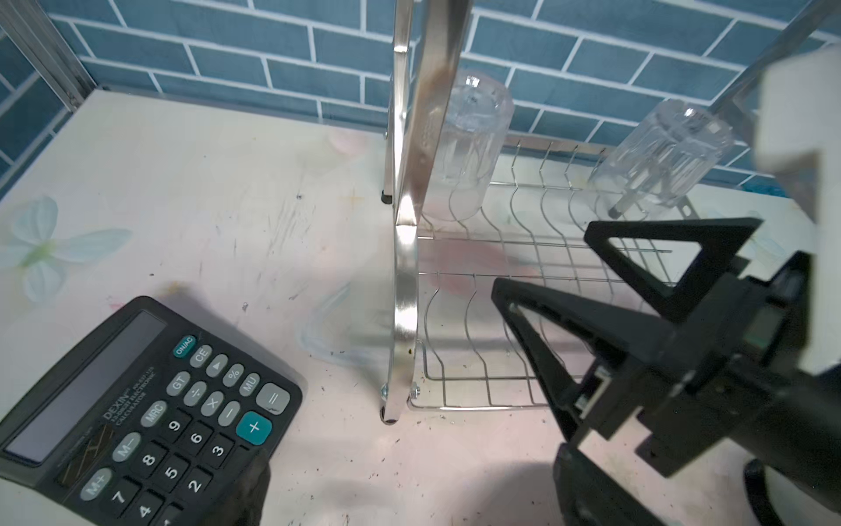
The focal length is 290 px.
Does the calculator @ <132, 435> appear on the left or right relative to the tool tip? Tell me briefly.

Left, I think.

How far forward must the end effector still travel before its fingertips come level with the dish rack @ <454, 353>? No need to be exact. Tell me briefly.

Around 16 cm to go.

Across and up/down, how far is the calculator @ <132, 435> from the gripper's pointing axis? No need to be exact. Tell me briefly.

Move the gripper 19 cm left and 8 cm down.

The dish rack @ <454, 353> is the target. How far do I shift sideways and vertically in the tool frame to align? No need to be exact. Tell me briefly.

Move the gripper 4 cm right and 9 cm down.

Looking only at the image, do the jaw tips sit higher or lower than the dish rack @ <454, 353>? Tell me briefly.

The jaw tips are lower in the image.

